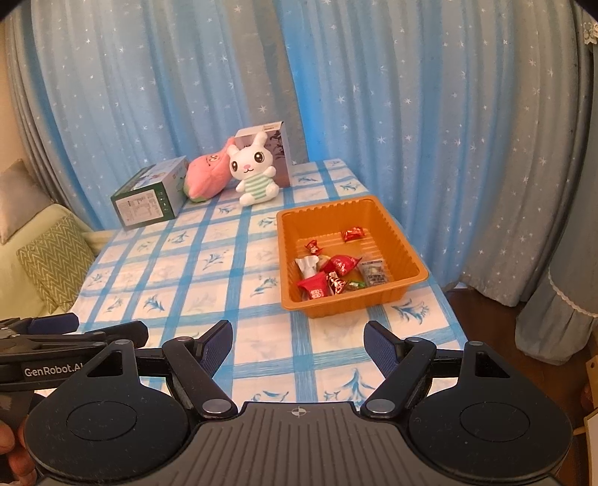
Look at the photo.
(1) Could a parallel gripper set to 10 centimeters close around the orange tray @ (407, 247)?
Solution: nope
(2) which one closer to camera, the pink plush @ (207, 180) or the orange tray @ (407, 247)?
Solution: the orange tray
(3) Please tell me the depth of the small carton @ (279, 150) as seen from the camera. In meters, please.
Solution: ~0.751 meters
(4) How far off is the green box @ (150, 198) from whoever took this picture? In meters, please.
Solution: ~0.741 meters
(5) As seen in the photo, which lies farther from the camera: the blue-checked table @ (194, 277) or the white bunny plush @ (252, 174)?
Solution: the white bunny plush
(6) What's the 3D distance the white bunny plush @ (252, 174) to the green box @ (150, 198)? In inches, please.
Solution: ~12.8 inches
